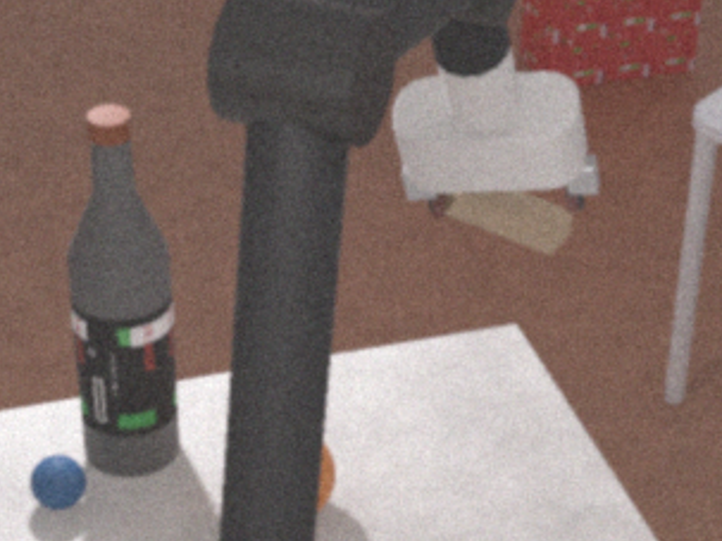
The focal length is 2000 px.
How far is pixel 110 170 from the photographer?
145.4cm

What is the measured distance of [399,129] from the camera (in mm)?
1265

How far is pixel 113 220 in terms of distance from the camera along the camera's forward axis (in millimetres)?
1470

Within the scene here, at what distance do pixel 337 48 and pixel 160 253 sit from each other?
63.9 centimetres

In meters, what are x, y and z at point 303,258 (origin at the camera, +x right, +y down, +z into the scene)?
(-0.026, -0.005, 0.923)

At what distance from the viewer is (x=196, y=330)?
2.96m

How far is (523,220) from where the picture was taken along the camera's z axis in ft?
4.38

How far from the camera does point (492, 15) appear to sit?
1144 mm

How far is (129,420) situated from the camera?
60.97 inches

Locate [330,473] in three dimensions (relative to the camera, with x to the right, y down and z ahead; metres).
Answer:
(-0.024, 0.153, 1.510)

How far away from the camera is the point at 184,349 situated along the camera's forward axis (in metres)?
2.91
